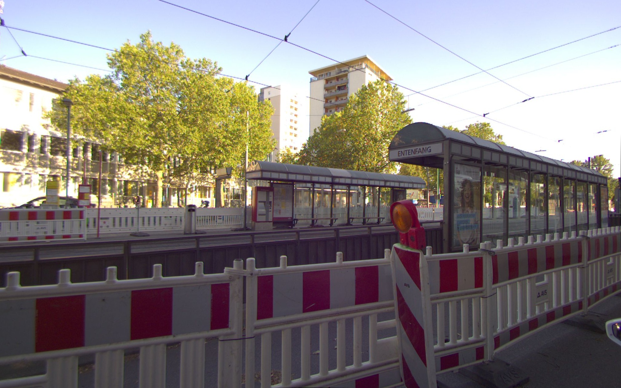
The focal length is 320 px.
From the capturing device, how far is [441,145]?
6782 millimetres

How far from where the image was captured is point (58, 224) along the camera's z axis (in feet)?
36.0

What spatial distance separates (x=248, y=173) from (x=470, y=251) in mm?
9821

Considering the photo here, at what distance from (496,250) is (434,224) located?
3440 mm

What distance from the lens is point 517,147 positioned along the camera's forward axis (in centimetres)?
952

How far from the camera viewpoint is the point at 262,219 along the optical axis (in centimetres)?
1474

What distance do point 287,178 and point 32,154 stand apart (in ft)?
97.1

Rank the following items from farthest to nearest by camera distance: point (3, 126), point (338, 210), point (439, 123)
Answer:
point (3, 126) → point (338, 210) → point (439, 123)

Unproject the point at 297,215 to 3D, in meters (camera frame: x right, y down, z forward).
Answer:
(-0.77, 0.92, 16.13)

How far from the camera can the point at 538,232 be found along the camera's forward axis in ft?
11.4

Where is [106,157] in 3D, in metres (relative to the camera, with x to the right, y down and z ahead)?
(-23.73, -4.33, 36.60)

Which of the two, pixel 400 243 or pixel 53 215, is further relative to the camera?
pixel 53 215

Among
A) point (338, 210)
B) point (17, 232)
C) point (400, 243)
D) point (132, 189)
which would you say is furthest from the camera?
point (132, 189)

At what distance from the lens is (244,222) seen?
49.0ft

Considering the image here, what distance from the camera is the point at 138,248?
9.23 meters

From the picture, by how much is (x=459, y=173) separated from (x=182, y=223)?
10.9 meters

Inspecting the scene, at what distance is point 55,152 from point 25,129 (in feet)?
9.98

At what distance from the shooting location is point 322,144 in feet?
168

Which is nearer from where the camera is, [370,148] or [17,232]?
[17,232]

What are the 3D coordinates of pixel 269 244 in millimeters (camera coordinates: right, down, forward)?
(-1393, 1504, 10251)

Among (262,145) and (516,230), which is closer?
(516,230)

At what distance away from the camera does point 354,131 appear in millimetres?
42556

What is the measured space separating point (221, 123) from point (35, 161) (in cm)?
1794
